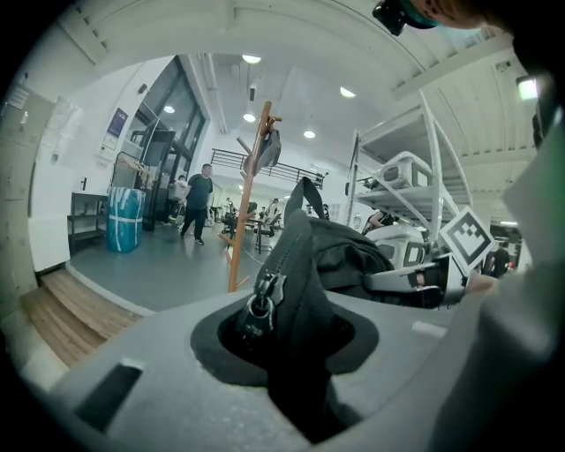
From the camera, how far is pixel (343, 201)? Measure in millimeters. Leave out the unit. 5137
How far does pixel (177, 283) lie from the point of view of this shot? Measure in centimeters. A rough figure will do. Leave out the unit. 118
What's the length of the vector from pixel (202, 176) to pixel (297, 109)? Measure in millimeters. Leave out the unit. 4441
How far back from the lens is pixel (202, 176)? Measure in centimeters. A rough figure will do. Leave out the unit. 249
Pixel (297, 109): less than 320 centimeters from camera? No.
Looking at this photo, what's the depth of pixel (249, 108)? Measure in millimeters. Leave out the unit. 4233
